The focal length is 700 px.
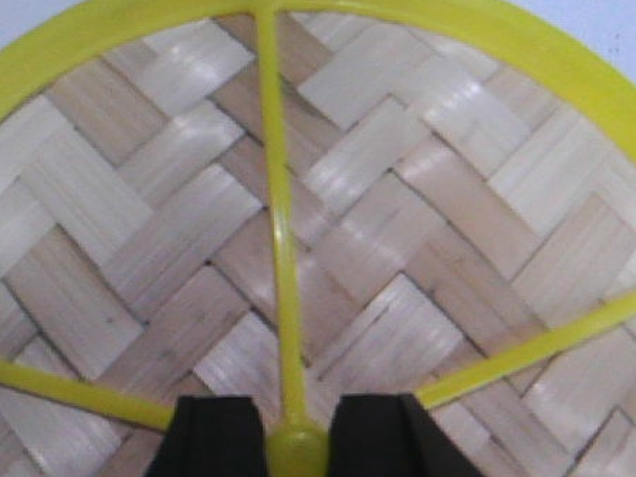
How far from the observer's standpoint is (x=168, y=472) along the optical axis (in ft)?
0.300

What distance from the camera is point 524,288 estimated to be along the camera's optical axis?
0.470 feet

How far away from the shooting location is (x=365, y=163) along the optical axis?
147 millimetres

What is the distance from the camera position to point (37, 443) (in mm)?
132

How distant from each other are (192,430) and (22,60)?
9.5cm

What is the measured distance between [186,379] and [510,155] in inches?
3.25

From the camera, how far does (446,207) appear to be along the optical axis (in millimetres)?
146

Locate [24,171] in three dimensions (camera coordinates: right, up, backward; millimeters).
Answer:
(-62, 14, -147)

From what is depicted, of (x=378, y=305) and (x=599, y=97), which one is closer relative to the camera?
(x=378, y=305)

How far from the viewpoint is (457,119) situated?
0.154 m

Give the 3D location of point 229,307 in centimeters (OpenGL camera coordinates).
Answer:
(-1.8, -1.4, -13.7)

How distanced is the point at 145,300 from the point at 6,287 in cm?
2.9

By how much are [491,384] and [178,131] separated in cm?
8.2

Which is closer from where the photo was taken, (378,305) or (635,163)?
(378,305)

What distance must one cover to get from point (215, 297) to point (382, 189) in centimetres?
4.1

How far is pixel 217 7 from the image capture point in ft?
0.514

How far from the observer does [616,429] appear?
14.0 cm

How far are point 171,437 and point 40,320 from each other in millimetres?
53

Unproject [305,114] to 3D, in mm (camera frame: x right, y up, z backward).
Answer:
(-3, 26, -149)

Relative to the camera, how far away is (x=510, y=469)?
5.30 inches
